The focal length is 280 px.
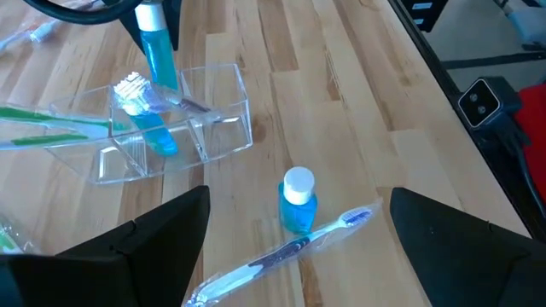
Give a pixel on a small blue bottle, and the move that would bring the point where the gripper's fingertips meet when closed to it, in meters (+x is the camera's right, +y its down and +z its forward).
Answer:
(298, 200), offset (0.008, 0.016, 0.104)

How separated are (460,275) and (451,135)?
0.320 metres

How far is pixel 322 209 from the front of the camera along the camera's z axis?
0.292 m

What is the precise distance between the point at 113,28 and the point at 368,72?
435mm

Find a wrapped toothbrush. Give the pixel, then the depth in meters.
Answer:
[281,255], 0.263 meters

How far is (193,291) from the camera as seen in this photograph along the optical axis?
0.256m

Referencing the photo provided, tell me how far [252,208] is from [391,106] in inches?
8.88

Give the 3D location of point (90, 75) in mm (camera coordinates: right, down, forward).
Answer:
(-278, -121, 414)

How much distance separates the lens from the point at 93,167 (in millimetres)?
327

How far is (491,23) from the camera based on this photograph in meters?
1.942

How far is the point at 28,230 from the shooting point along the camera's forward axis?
292 millimetres

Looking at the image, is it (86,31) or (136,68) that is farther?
(86,31)

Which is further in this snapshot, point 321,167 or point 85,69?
point 85,69

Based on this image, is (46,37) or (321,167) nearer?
(321,167)

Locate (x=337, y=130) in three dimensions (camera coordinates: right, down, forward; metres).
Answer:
(0.078, -0.031, 0.344)

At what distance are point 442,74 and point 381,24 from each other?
0.138 m

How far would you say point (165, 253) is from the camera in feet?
0.239

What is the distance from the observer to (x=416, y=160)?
32.0 cm

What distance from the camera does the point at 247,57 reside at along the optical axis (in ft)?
1.373
